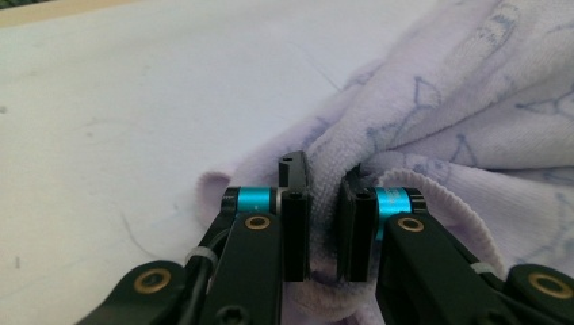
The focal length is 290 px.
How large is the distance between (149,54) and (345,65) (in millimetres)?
142

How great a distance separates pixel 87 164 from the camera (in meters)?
0.153

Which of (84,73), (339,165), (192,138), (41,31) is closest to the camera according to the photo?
(339,165)

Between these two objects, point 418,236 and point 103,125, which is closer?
point 418,236

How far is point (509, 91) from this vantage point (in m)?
0.120

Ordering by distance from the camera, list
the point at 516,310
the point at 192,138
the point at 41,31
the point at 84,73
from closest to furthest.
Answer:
1. the point at 516,310
2. the point at 192,138
3. the point at 84,73
4. the point at 41,31

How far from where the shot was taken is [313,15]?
253 mm

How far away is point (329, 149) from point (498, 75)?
0.270ft

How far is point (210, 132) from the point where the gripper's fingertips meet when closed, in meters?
0.083

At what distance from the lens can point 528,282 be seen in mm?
54

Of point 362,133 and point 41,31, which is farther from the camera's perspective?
point 41,31

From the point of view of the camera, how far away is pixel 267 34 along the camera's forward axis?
232mm

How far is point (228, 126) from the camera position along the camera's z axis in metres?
0.174

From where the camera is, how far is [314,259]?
0.097 m

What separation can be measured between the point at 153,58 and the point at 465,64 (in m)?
0.191

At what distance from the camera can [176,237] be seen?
0.134 m

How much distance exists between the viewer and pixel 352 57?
0.727ft

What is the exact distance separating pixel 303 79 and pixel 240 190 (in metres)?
0.136

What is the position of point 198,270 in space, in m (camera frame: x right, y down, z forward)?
(-0.019, 0.022, 0.061)

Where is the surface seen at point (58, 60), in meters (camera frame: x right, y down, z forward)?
(-0.157, -0.070, 0.200)

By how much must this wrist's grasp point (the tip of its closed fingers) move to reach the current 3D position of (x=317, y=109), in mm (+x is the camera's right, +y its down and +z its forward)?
(10, -41, 74)

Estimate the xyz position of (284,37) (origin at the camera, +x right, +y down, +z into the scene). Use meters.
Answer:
(-0.002, -0.099, 0.231)

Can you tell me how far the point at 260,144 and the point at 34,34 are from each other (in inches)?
7.69

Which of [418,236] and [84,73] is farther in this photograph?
[84,73]

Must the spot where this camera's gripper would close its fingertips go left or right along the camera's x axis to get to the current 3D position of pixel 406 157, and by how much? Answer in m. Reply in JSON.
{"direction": "right", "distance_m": 0.037}

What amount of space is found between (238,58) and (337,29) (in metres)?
0.090

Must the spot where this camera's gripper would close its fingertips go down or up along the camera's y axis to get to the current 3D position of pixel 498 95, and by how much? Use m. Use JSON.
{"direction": "up", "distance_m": 0.035}
